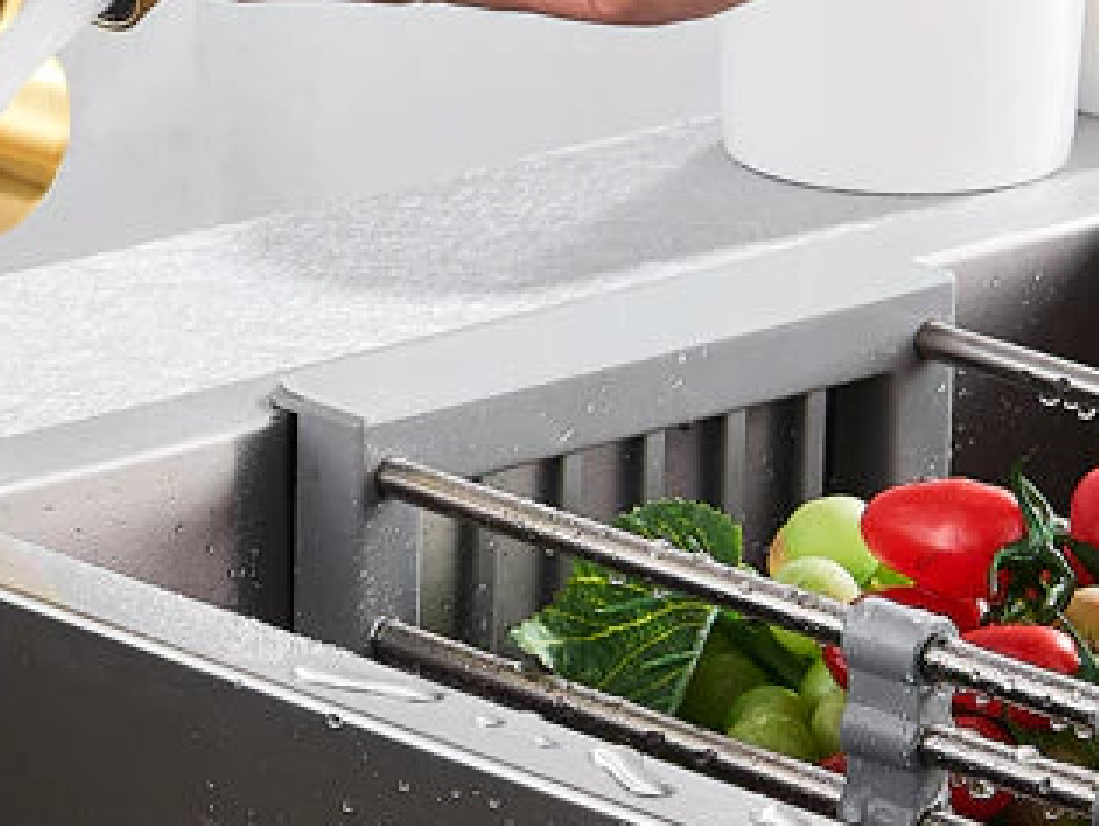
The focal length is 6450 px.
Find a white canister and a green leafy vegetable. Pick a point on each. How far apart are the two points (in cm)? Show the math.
White canister: at (922, 47), depth: about 164.5 cm
Green leafy vegetable: at (642, 617), depth: about 141.1 cm
Gap in the image plane: about 15.2 cm
Depth gap = 164.5 - 141.1 = 23.4 cm
Distance = sqrt(gap in the image plane^2 + depth gap^2) = sqrt(15.2^2 + 23.4^2) = 27.9 cm
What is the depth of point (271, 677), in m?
1.32
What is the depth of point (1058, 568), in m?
1.40
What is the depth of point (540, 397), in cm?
147.8
